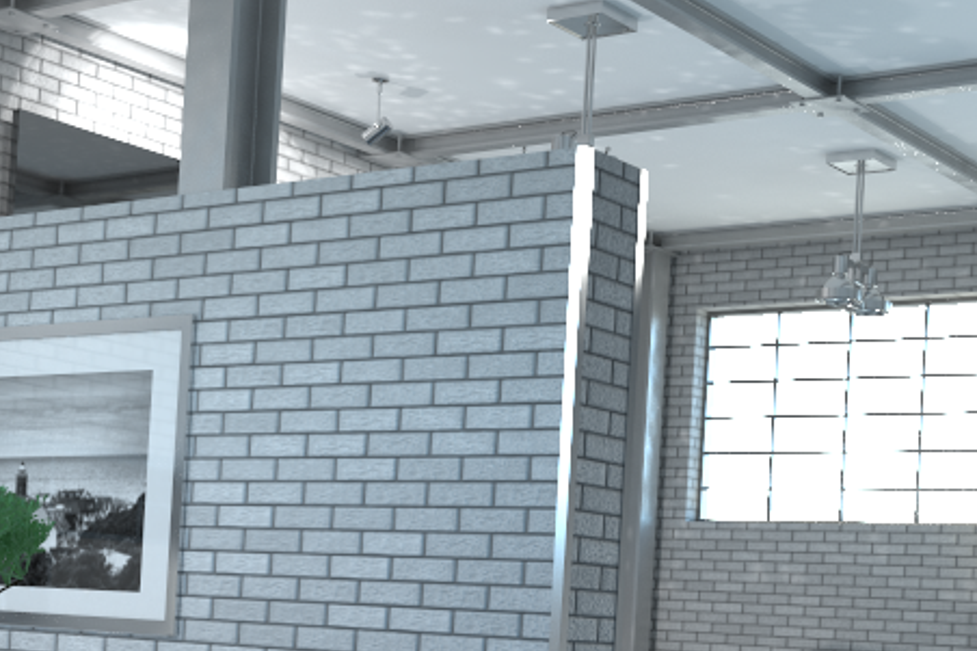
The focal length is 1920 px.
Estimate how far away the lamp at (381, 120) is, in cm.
1002.0
